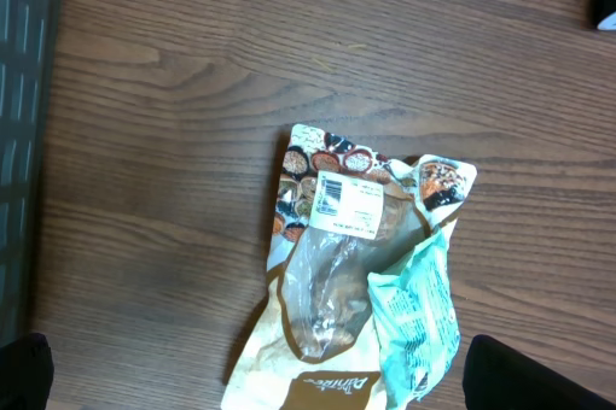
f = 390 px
<question>How would the gripper need to translate, in its own coordinates, for its tips to touch the packet at pixel x=332, y=369? (in centimeters)</question>
<answer>For the jaws to reach the packet at pixel x=332, y=369, they need to travel 6.1 centimeters right, 16.1 centimeters down and 14.6 centimeters forward.</answer>
<question>The white barcode label at pixel x=346, y=212 — how far ahead of the fingertips along the approach axis? (in centimeters)</question>
<answer>The approach depth from the fingertips to the white barcode label at pixel x=346, y=212 is about 17.8 centimeters.</answer>
<question>I need to center on the white barcode label at pixel x=346, y=212. Shift left or right?</question>
<answer>In this image, the white barcode label at pixel x=346, y=212 sits on the gripper's right.</answer>
